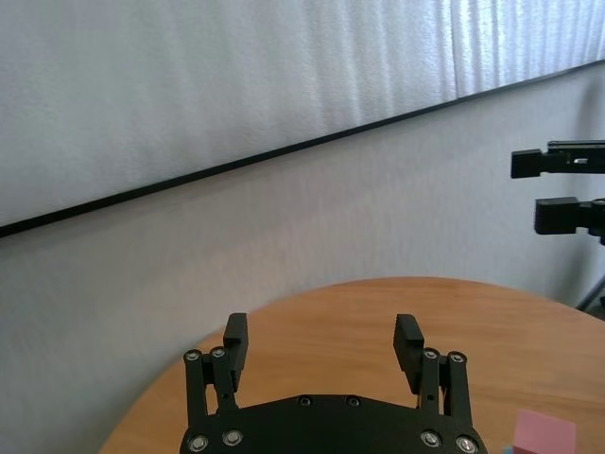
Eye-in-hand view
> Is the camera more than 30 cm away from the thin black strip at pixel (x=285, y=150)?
Yes
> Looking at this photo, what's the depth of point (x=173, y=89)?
Around 47.8 cm
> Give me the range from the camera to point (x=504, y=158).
Around 103.0 cm
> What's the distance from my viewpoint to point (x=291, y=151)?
Around 59.5 cm
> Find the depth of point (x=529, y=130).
Around 109.6 cm
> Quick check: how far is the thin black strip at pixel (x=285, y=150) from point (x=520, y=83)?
Around 76.9 cm
